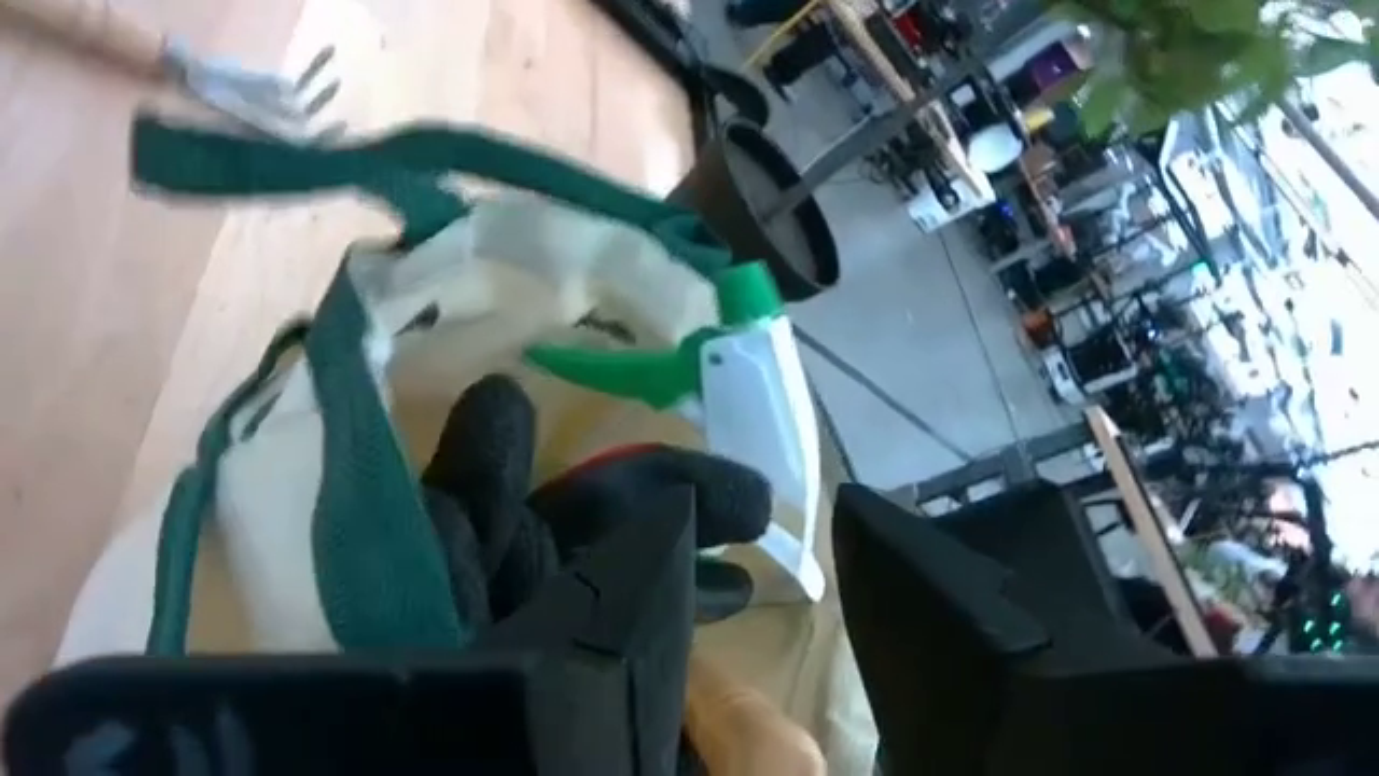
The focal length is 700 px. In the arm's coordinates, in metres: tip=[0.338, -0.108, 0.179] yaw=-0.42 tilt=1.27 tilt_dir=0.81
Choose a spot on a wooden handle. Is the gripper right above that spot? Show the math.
Wooden handle: at (113, 44)
Where the gripper would land: (263, 759)
Offset right in the picture ≈ -0.149 m
Offset up in the picture ≈ 0.199 m
Picture right, in the arm's axes = (cos(yaw), sin(yaw)) = (cos(-0.42), sin(-0.42)) = (0.913, -0.408)
Picture up, in the arm's axes = (-sin(yaw), cos(yaw)) = (0.408, 0.913)
Move = offset right × picture right + offset up × picture up = -0.149 × (0.913, -0.408) + 0.199 × (0.408, 0.913) = (-0.055, 0.242) m
Target = tip + move = (0.338, -0.108) + (-0.055, 0.242) = (0.283, 0.134) m
Distance to move = √((-0.055)² + 0.242²) = 0.248 m
Lined up (within 0.02 m)? 0.248 ≥ 0.02, so no
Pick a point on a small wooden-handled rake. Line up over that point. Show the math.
Small wooden-handled rake: at (274, 104)
Where the gripper would land: (263, 759)
Offset right in the picture ≈ -0.103 m
Offset up in the picture ≈ 0.231 m
Picture right, in the arm's axes = (cos(yaw), sin(yaw)) = (cos(-0.42), sin(-0.42)) = (0.913, -0.408)
Picture up, in the arm's axes = (-sin(yaw), cos(yaw)) = (0.408, 0.913)
Move = offset right × picture right + offset up × picture up = -0.103 × (0.913, -0.408) + 0.231 × (0.408, 0.913) = (0.000, 0.253) m
Target = tip + move = (0.338, -0.108) + (0.000, 0.253) = (0.338, 0.145) m
Distance to move = √(0.000² + 0.253²) = 0.253 m
Lined up to begin with (within 0.02 m)? 0.253 ≥ 0.02, so no
